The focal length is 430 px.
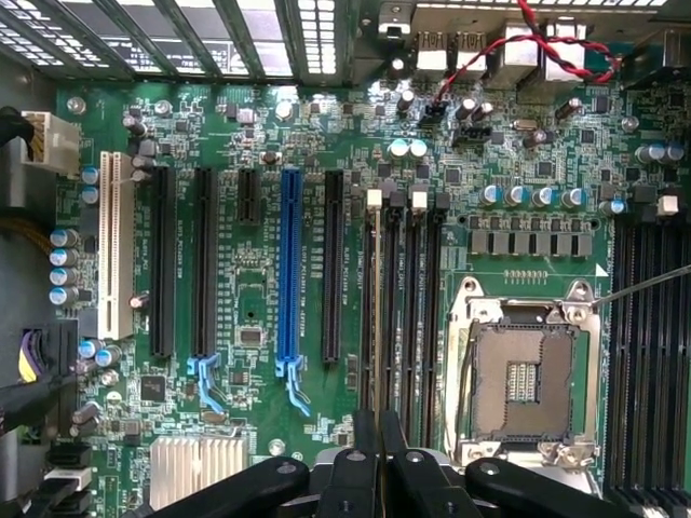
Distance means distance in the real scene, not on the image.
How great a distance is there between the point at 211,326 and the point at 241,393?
3.7 cm

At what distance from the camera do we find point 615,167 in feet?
0.692

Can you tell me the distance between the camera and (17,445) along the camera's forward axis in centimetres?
19.8

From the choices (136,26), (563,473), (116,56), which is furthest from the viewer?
(563,473)

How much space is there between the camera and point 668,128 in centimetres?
21.1

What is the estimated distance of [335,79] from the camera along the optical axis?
201 mm

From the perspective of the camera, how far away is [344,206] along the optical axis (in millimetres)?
209

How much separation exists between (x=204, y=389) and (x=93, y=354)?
0.190 feet

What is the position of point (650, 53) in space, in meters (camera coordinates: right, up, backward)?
(0.140, 0.096, -0.192)

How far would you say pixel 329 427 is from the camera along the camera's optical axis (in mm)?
211

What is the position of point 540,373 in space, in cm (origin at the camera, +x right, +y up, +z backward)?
(9.8, -5.5, -21.1)

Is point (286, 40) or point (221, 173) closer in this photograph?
point (286, 40)

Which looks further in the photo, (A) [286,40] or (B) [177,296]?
(B) [177,296]

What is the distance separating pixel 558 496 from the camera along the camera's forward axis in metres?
0.089

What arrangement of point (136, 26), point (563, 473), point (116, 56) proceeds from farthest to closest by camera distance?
point (563, 473) > point (116, 56) > point (136, 26)

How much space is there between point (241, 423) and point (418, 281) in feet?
0.370

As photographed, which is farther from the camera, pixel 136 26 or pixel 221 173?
pixel 221 173

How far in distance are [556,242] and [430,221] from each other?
0.063 m

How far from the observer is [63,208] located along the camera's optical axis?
205 mm

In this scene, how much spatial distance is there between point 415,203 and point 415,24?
0.078 m

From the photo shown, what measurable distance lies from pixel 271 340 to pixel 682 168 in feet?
0.734

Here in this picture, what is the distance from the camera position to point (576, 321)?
207 mm

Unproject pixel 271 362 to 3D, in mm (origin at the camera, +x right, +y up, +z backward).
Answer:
(-36, -49, -210)
